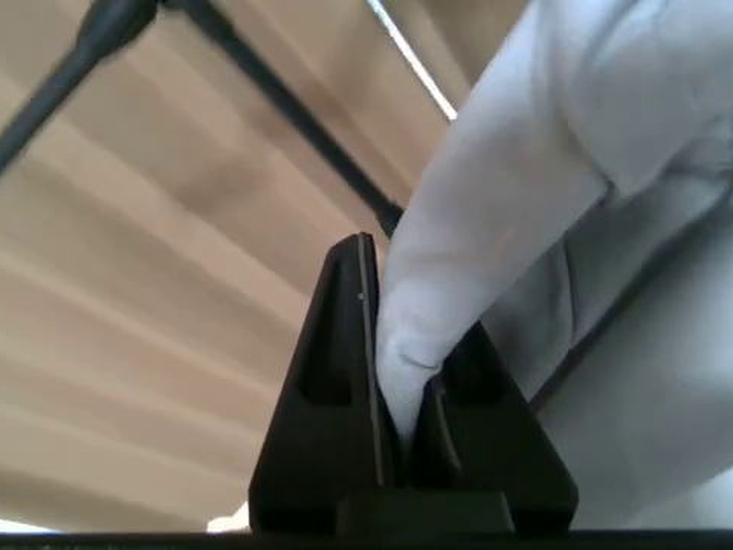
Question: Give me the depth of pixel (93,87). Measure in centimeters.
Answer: About 55.5 centimeters.

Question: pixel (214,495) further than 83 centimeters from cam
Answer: yes

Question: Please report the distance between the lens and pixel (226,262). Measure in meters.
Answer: I'd say 0.786 meters.

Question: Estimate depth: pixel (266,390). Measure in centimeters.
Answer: It's about 105.7 centimeters away.

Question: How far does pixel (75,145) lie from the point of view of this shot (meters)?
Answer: About 0.601 meters.

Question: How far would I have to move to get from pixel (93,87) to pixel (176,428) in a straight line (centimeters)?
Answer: Roughly 78.6 centimeters.

